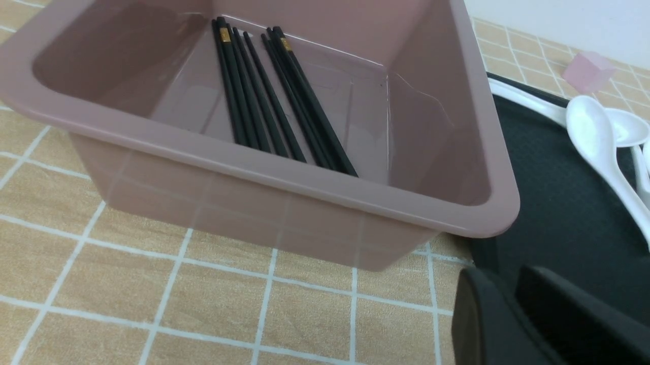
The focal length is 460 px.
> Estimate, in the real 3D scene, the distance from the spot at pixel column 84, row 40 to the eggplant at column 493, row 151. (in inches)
I can't spot any eggplant.
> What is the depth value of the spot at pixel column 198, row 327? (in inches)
8.5 inches from the camera.
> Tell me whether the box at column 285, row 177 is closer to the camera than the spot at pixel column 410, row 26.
Yes
